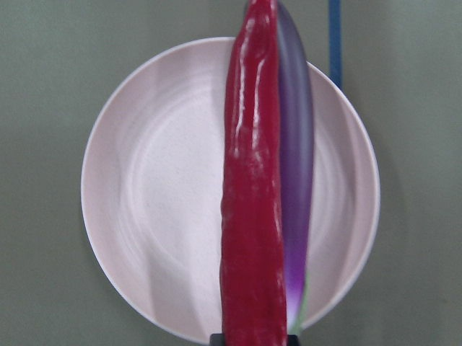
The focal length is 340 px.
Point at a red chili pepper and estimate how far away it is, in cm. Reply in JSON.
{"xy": [253, 257], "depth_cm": 14.4}
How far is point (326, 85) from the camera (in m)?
0.26
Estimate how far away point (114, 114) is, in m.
0.28
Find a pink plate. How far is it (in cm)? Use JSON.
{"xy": [153, 169], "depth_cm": 28.5}
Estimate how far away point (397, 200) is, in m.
0.26
